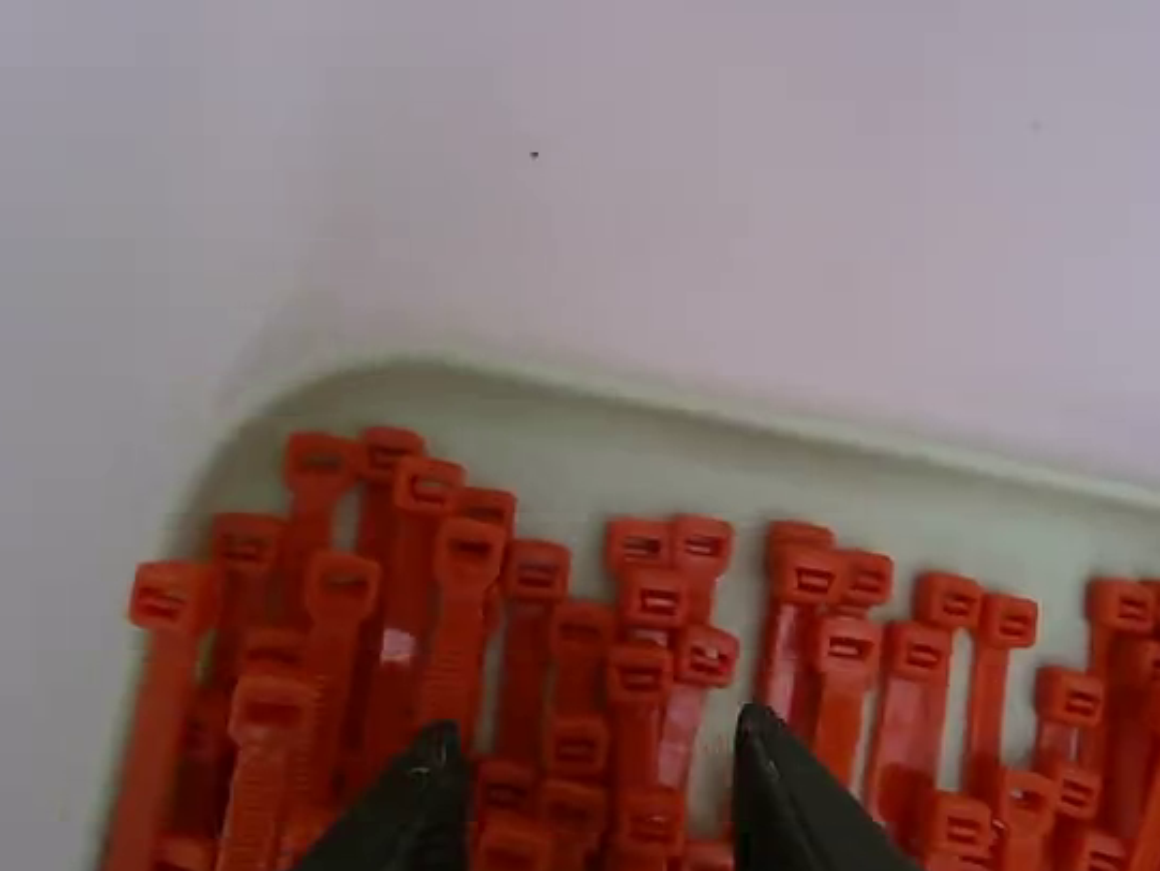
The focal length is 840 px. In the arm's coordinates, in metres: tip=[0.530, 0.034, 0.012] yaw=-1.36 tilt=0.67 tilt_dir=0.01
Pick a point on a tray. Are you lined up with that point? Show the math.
Tray: pixel (539, 391)
Where the gripper would land if lowered straight down: (578, 730)
Offset right in the picture ≈ -0.006 m
Offset up in the picture ≈ 0.049 m
Picture right, in the arm's axes = (cos(yaw), sin(yaw)) = (cos(-1.36), sin(-1.36)) = (0.209, -0.978)
Picture up, in the arm's axes = (-sin(yaw), cos(yaw)) = (0.978, 0.209)
Move = offset right · picture right + offset up · picture up = -0.006 · (0.209, -0.978) + 0.049 · (0.978, 0.209) = (0.047, 0.016) m
Target = tip + move = (0.530, 0.034) + (0.047, 0.016) = (0.577, 0.050) m
Length of the move = √(0.047² + 0.016²) = 0.050 m
Lined up (within 0.02 m)? 0.050 ≥ 0.02, so no
